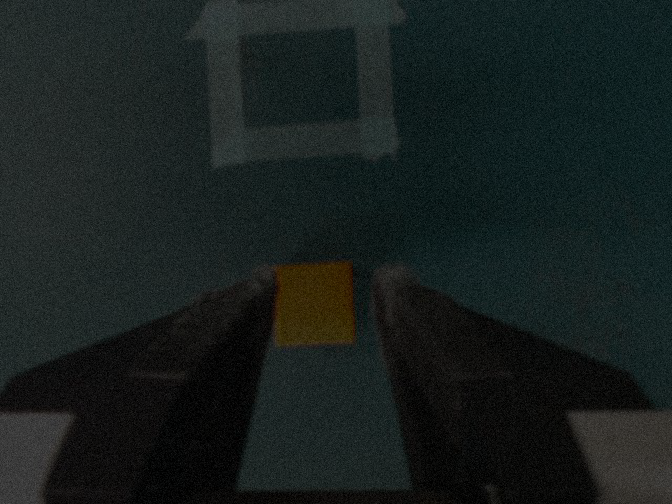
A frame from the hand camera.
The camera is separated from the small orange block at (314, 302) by 8.2 in.
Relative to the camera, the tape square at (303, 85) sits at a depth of 9.6 in.
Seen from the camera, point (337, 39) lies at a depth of 9.7 in.
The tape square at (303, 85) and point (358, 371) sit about 4.1 in from each other.
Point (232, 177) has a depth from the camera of 9.5 in.
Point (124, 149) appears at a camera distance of 9.6 in.
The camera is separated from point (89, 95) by 9.7 in.
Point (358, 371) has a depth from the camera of 9.3 in.
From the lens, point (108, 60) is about 9.7 in away.
